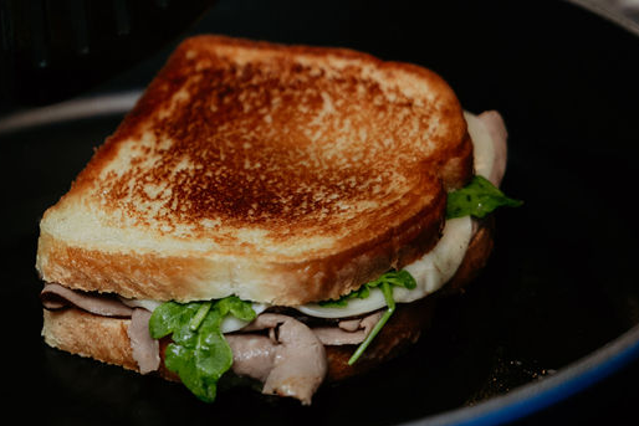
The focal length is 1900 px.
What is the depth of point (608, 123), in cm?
60.1
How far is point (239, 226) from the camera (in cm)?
55.5
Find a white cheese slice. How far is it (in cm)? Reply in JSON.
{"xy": [435, 257], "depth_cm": 55.2}
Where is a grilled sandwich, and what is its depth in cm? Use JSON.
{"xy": [270, 219], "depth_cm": 55.5}
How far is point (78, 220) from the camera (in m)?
0.571
